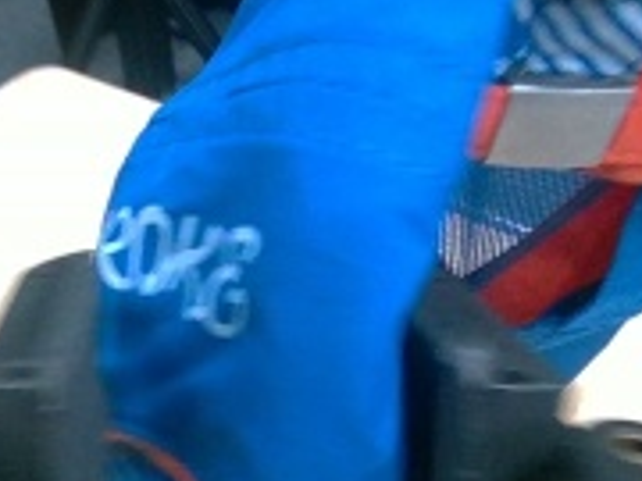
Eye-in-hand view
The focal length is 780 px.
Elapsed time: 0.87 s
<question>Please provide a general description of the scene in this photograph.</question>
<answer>A large piece of blue fabric bearing some lettering fills the centre of the view, with dark gripper parts at the lower left and lower right. To the right are red and grey sections of material beside patterned or mesh-like fabric. The image is somewhat blurred.</answer>
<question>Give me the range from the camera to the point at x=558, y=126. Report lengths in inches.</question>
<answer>5.5</answer>
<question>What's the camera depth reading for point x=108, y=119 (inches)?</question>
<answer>20.2</answer>
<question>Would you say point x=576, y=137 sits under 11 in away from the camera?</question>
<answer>Yep.</answer>
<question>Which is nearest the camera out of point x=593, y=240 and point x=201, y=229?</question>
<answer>point x=201, y=229</answer>
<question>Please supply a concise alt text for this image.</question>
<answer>Blurred close-up of blue fabric with lettering, viewed between dark gripper parts.</answer>
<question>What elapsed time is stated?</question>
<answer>The stated elapsed time is 0.87 s.</answer>
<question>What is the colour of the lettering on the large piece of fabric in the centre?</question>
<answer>The lettering is white or a very pale shade.</answer>
